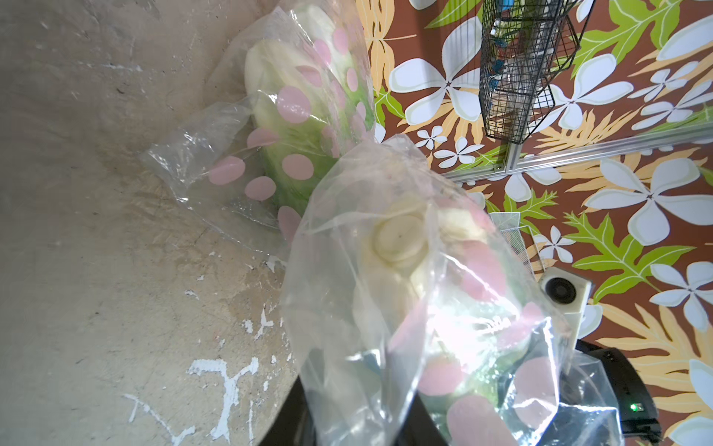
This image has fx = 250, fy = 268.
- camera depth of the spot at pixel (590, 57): 512 mm.
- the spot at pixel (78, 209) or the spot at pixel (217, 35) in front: The spot at pixel (78, 209).
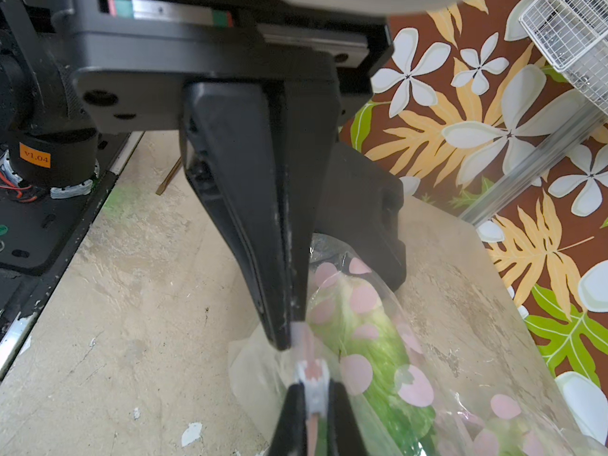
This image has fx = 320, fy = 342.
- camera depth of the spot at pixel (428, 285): 518 mm.
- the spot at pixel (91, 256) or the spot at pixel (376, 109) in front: The spot at pixel (91, 256).
